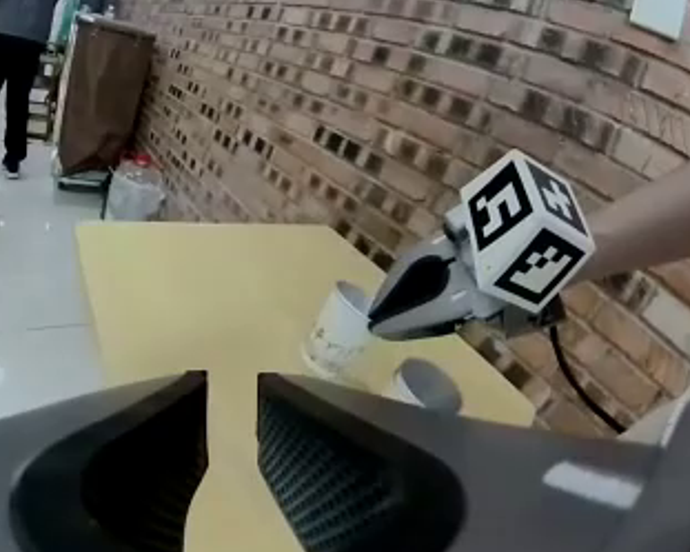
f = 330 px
How far is pixel (32, 158) from me, looking through this camera?
61.9 inches

How far from the camera would you say pixel (282, 127) is?
36.9 inches

quick q: the person @ (21, 36) under 10 inches from the cam? Return a boolean.
False

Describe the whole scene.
A gripper with a marker-covered block on it is next to a white cup on a yellow table, and another cup is nearby. The dark jaws of a second gripper fill the bottom of the view. Behind are a long brick wall, a shiny pale floor and someone in dark trousers standing at the far left.

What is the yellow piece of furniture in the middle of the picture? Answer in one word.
Table

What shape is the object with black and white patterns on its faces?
A cube

is pixel (513, 92) behind pixel (136, 409) depth-wise
Return a boolean.
True

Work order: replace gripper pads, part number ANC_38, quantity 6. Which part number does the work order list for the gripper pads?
The part number listed is ANC_38.

